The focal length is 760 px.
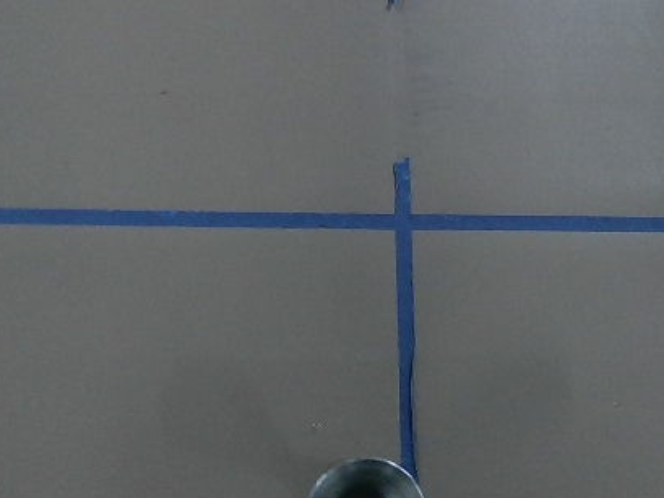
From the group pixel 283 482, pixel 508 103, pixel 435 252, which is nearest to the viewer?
pixel 283 482

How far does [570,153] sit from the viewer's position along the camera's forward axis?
0.462m

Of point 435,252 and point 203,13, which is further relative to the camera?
point 203,13

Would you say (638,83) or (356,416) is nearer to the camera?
(356,416)

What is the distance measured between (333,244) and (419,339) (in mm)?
74

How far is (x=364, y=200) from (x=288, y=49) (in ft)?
0.360

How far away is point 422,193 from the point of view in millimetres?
450

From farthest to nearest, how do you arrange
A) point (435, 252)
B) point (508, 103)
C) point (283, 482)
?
point (508, 103)
point (435, 252)
point (283, 482)

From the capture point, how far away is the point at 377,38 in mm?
480

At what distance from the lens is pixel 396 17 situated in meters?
0.485

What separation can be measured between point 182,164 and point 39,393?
0.483ft

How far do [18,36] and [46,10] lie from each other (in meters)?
0.023

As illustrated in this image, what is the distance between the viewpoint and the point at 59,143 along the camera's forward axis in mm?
451

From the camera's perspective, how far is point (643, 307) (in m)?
0.435

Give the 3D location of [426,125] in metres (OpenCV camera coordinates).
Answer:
(0.058, -0.076, 0.464)

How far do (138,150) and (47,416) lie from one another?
0.156 meters

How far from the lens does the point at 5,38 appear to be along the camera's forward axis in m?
0.469

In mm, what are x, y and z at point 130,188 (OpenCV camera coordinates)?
(-115, -34, 444)

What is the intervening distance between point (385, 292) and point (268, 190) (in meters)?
0.091

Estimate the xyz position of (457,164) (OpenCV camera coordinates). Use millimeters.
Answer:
(76, -52, 457)

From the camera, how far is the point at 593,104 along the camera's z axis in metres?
0.473

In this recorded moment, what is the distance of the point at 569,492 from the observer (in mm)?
402

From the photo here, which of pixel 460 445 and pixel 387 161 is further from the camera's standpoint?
pixel 387 161
